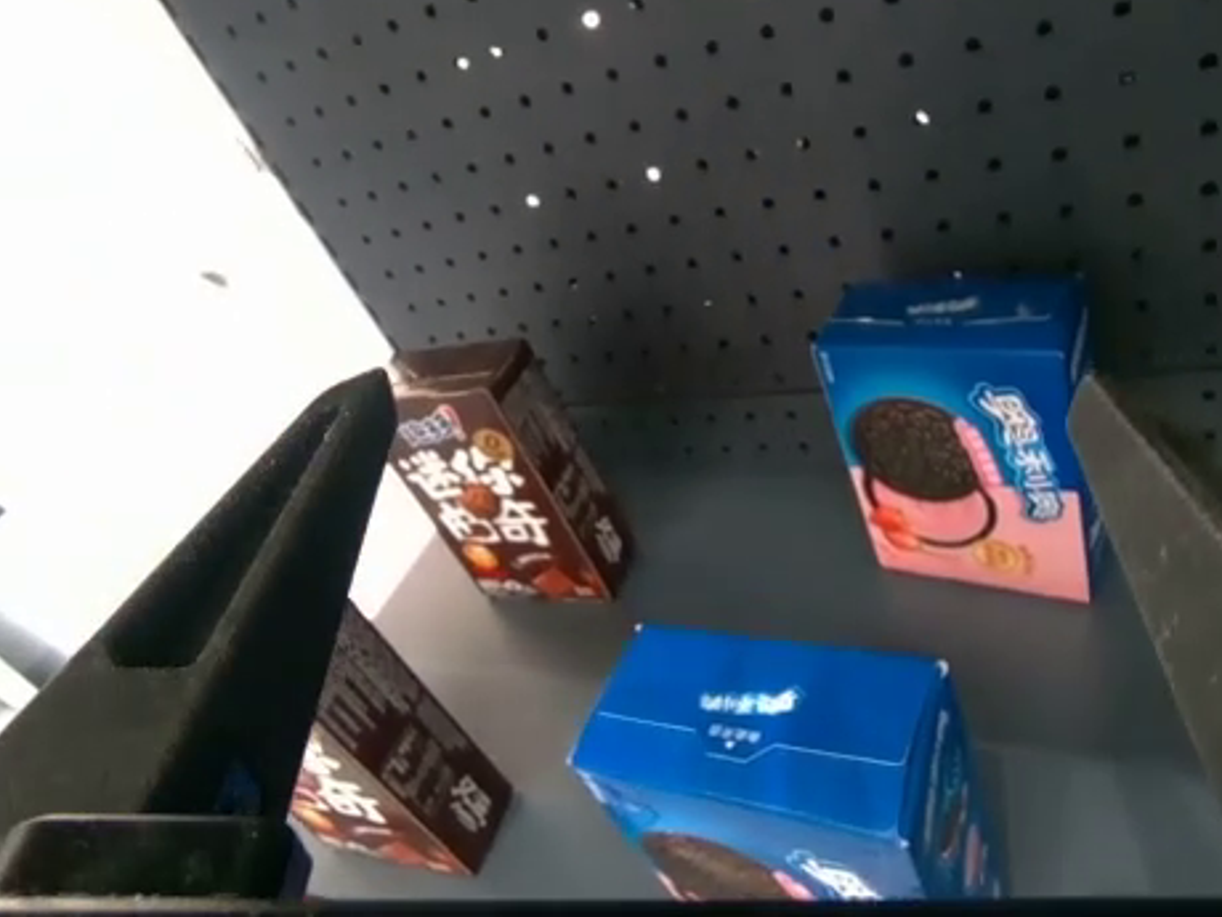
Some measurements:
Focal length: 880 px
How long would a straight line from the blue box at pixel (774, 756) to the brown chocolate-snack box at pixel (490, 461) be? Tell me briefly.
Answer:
roughly 10.0 in
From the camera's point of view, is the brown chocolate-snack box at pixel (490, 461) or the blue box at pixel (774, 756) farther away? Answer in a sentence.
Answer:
The brown chocolate-snack box is further.
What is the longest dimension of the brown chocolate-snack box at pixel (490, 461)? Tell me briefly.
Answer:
Around 6.2 in, longest side.
